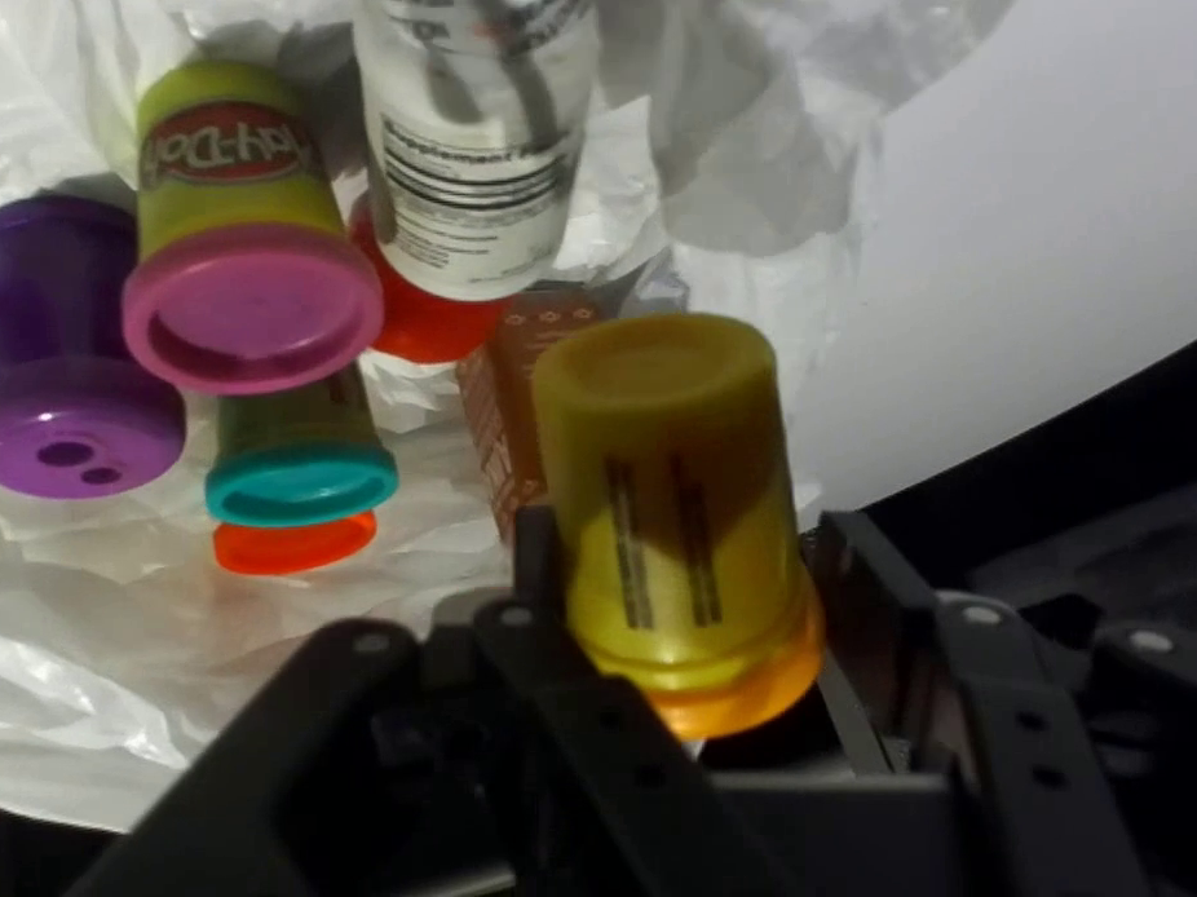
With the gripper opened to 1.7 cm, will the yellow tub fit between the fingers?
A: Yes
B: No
B: No

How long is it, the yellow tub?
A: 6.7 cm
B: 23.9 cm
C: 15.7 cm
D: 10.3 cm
A: 6.7 cm

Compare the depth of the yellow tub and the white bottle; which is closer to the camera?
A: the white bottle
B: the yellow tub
B: the yellow tub

